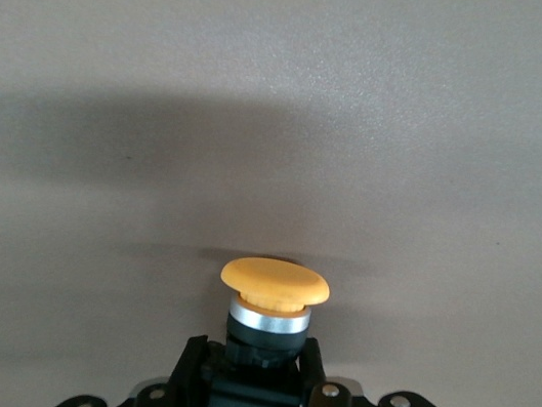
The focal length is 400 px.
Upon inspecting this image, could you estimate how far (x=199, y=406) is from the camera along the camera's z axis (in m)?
0.137

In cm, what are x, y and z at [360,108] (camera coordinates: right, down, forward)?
(3.3, -3.6, 14.8)

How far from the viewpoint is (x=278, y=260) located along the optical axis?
0.505ft

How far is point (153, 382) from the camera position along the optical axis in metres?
0.169

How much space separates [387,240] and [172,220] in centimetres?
8.6

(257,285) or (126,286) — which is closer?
(257,285)

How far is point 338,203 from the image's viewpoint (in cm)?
15.6

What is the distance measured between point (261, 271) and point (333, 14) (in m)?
0.095

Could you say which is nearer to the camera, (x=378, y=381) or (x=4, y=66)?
(x=4, y=66)

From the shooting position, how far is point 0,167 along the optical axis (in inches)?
5.80

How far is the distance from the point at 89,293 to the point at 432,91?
0.155m

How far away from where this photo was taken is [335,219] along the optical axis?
157 mm

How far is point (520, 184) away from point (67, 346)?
19.8cm

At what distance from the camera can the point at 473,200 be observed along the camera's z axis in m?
0.158

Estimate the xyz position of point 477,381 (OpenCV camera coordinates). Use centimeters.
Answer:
(9.5, 8.2, 17.7)

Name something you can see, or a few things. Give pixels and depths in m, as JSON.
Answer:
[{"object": "button", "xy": [275, 285], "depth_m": 0.134}]

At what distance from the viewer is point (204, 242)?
0.157 meters
